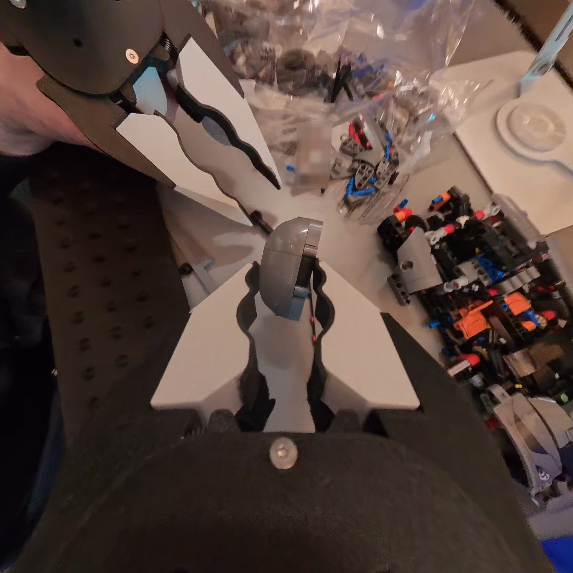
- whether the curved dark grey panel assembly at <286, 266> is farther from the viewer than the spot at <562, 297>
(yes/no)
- no
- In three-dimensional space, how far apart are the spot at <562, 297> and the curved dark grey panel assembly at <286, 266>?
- 8.7 inches
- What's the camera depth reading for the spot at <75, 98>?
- 5.0 inches
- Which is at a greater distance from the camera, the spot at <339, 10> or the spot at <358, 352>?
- the spot at <339, 10>
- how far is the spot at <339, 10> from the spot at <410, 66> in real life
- 3.5 inches
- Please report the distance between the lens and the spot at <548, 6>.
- 13.2 inches
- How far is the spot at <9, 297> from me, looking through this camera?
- 10.4 inches
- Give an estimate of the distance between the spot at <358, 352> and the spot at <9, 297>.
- 14.8 inches
